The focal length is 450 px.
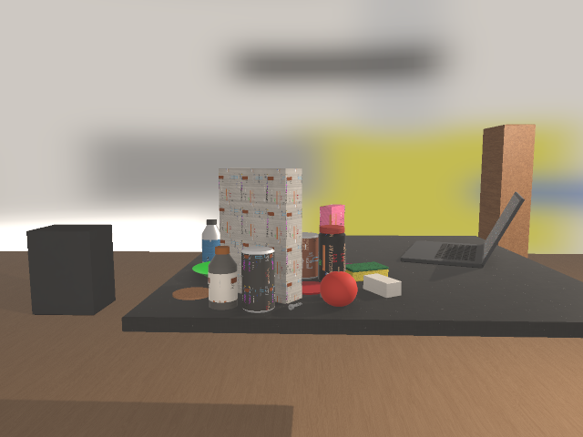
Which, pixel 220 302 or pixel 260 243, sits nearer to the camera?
pixel 220 302

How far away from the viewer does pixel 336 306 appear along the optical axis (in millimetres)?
915

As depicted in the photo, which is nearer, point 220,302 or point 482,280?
point 220,302

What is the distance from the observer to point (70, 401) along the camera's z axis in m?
2.127

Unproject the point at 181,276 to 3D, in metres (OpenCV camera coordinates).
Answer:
(-0.286, 0.151, 1.181)

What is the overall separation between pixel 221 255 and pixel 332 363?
180.6 centimetres

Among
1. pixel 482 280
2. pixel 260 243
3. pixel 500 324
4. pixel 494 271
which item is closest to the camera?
pixel 500 324

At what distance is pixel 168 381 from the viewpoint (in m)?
2.312

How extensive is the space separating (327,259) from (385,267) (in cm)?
16.2

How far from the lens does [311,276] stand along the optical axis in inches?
45.13

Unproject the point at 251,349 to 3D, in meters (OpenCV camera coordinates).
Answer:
(-0.238, 0.784, 2.721)

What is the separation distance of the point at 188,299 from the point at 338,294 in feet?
1.066

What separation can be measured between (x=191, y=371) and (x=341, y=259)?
5.395 ft

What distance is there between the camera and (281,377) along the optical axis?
235.9 cm

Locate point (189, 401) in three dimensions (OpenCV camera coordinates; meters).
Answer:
(-0.480, 0.855, 2.125)

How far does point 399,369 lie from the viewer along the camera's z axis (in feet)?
8.038

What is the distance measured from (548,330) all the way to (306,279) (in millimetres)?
539

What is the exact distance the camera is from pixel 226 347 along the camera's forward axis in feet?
9.018

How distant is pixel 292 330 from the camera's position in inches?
33.65

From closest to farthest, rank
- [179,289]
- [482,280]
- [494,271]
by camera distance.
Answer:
[179,289] < [482,280] < [494,271]

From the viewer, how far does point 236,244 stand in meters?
1.014

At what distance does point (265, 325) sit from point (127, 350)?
2.158 metres
